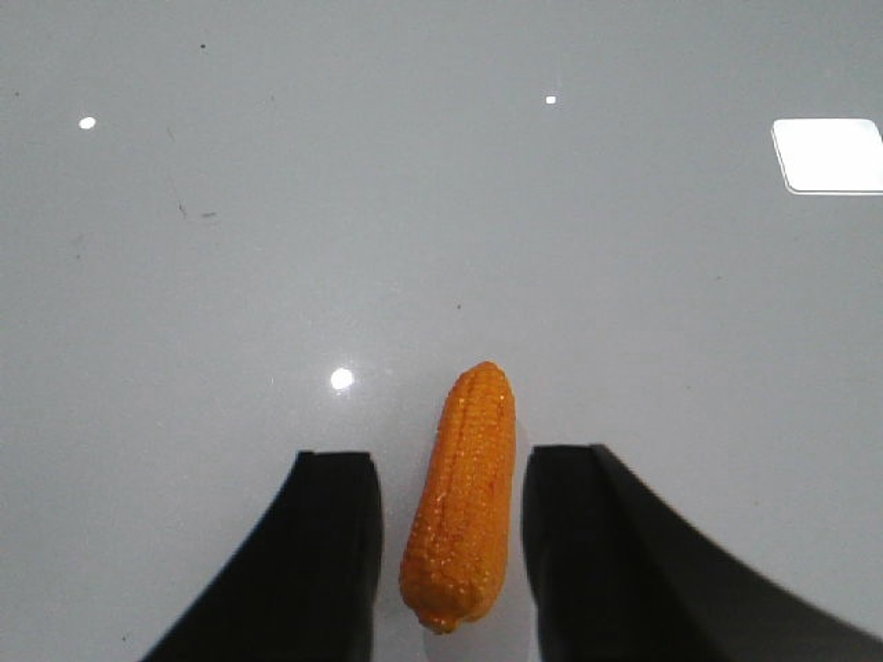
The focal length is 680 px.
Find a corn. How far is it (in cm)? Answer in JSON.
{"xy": [451, 573], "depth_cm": 27.9}
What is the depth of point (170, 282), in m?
0.45
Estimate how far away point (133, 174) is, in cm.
52.0
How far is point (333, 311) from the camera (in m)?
0.43
